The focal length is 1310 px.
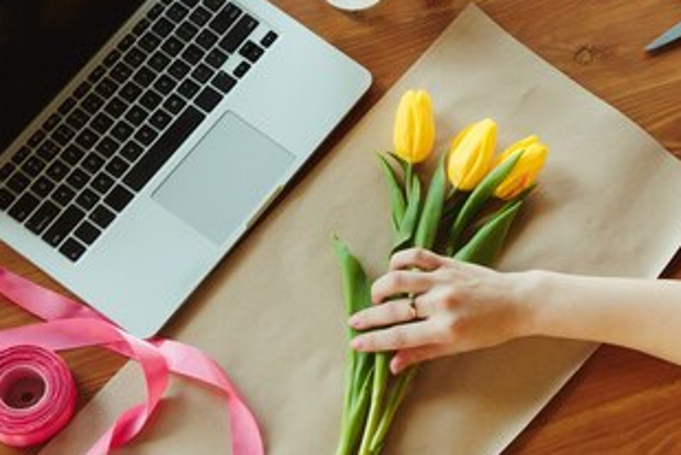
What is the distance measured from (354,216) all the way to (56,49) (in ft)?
0.90

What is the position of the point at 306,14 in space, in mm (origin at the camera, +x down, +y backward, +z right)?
(-181, -1127, -28)

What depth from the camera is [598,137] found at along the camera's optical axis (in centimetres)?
106

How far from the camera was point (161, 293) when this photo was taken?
1014mm

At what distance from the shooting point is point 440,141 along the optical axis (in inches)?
42.0

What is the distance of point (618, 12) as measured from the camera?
1119 millimetres

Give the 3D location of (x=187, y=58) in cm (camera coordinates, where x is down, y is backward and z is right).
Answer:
(-14, -110, -13)

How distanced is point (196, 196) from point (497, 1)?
0.31 metres

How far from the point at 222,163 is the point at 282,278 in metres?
0.11

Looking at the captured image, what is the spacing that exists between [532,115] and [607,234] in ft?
0.39

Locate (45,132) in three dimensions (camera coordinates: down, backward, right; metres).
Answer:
(-0.07, -1.06, -0.23)

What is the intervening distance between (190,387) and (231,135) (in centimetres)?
21

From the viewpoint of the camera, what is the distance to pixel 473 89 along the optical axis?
3.56ft

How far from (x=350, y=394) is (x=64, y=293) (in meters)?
0.24

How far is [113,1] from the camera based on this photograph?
1.10 meters

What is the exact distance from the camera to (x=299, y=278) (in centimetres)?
102

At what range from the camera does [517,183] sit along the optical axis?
1.03 m

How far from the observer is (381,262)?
103 cm
